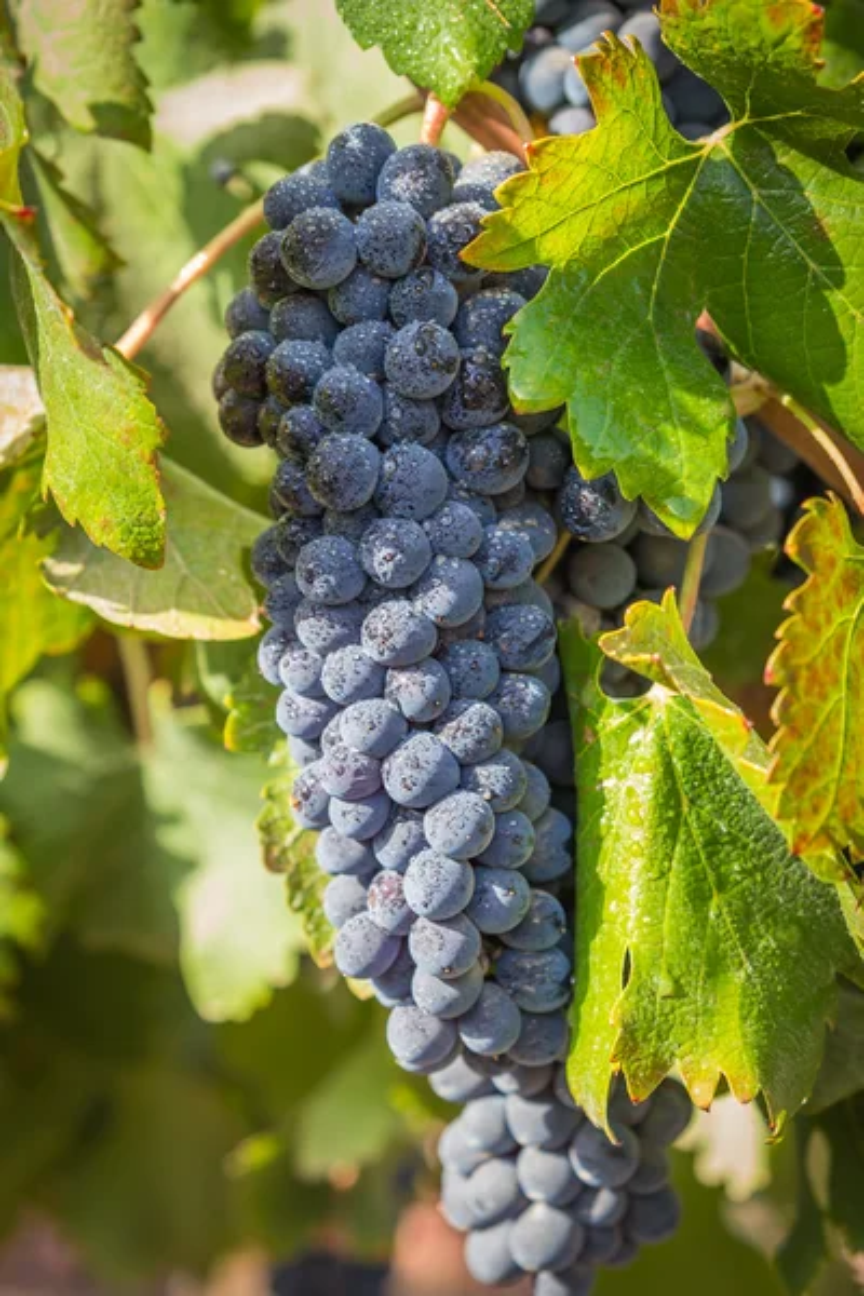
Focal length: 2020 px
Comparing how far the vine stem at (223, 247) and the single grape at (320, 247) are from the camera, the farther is the vine stem.
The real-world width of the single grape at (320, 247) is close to 13 millimeters.
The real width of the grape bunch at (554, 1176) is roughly 47 millimeters.
